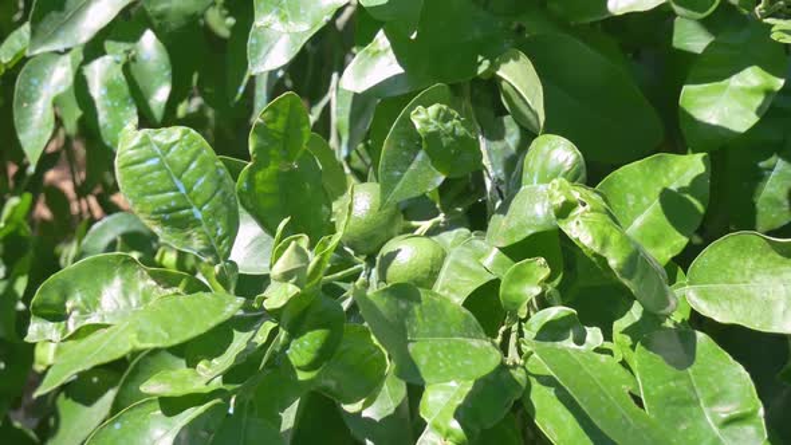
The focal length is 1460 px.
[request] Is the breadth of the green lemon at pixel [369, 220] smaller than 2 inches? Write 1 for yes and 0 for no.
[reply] 1
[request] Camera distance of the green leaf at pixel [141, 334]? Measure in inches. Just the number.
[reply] 24.7
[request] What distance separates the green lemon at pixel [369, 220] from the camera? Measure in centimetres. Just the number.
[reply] 76.4
